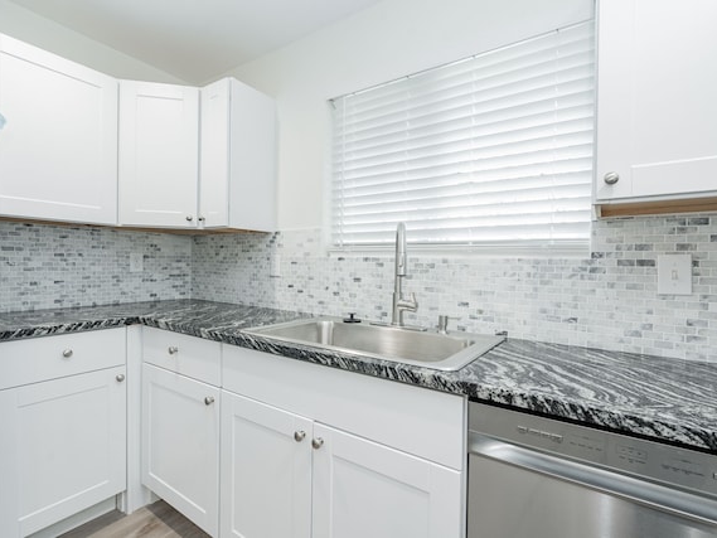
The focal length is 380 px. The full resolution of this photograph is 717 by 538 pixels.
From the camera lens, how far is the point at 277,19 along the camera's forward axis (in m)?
1.94

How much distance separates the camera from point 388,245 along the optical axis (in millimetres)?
1806

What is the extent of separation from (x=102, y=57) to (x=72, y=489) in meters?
2.25

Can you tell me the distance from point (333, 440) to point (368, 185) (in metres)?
1.19

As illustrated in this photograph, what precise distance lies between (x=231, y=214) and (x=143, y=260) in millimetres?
890

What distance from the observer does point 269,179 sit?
216 centimetres

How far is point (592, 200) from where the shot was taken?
3.42ft

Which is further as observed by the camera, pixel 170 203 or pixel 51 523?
pixel 170 203

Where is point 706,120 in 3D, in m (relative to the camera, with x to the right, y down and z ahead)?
(0.81, -0.35, 0.89)

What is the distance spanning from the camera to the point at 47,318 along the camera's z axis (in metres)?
1.74

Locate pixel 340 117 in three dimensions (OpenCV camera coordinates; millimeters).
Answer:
(-92, -784, 1983)

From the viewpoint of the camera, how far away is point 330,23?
6.44 ft

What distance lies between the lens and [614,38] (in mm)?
992

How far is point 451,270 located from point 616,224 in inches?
23.0

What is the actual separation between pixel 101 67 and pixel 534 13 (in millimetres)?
2273

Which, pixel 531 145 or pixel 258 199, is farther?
pixel 258 199

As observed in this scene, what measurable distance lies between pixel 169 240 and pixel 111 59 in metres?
1.10

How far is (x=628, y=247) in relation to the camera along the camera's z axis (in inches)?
48.5

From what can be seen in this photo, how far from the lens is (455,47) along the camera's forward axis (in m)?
1.58

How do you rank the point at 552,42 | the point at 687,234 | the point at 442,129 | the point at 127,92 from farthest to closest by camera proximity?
the point at 127,92 > the point at 442,129 > the point at 552,42 > the point at 687,234

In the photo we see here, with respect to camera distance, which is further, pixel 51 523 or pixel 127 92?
pixel 127 92

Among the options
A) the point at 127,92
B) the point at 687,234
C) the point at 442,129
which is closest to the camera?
the point at 687,234

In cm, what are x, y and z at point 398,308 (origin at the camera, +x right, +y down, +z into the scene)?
(17, 16, 159)
